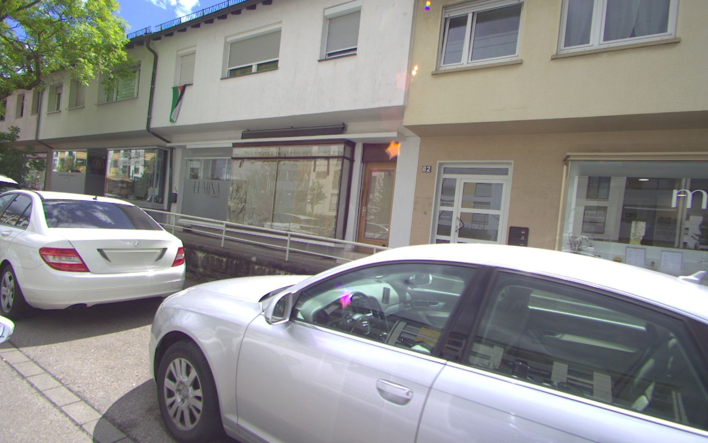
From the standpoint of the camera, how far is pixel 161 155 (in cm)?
1501

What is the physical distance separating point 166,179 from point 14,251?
10.6 metres

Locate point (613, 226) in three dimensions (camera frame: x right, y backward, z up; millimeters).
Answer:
(7867, -11121, 160)

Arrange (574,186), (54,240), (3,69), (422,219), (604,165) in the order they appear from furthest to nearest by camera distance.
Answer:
1. (3,69)
2. (422,219)
3. (574,186)
4. (604,165)
5. (54,240)

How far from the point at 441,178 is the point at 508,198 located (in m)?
1.53

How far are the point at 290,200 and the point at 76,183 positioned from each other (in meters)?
13.5

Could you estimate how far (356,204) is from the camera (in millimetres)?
9474

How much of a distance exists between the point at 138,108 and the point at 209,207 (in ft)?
16.3

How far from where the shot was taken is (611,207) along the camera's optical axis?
36.5ft

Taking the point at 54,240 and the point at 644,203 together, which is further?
the point at 644,203

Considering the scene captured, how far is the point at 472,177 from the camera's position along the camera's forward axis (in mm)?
8098

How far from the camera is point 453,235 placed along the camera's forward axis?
27.1ft

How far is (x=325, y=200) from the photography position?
9433mm

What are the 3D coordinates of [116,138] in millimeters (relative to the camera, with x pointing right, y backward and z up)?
(-10115, -15379, 3776)

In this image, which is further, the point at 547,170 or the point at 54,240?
the point at 547,170

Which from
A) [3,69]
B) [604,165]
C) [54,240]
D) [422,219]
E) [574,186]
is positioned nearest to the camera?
[54,240]

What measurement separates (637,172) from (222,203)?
1050 cm

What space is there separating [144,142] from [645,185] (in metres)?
17.1

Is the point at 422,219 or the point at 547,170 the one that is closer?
the point at 547,170

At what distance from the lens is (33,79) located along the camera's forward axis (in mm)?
12542

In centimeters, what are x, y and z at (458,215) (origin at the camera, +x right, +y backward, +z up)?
(233, -825, 36)

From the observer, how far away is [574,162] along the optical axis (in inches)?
256

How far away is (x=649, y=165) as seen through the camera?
599 cm
